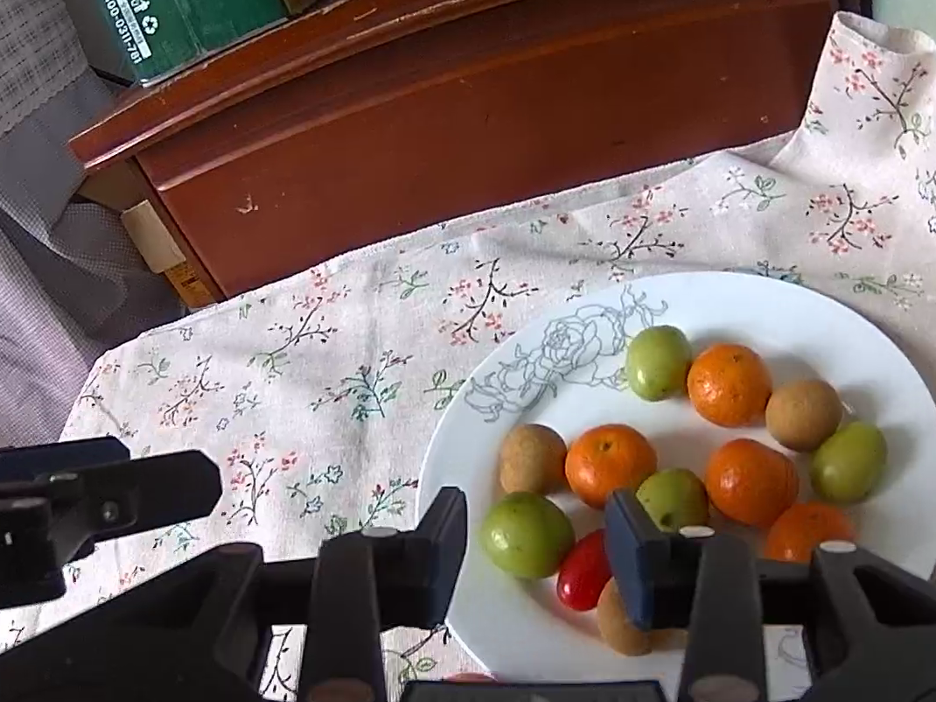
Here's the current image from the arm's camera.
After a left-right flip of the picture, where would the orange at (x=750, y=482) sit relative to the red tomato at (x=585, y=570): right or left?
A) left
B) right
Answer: A)
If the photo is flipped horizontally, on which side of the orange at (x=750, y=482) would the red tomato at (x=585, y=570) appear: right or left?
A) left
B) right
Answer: B)
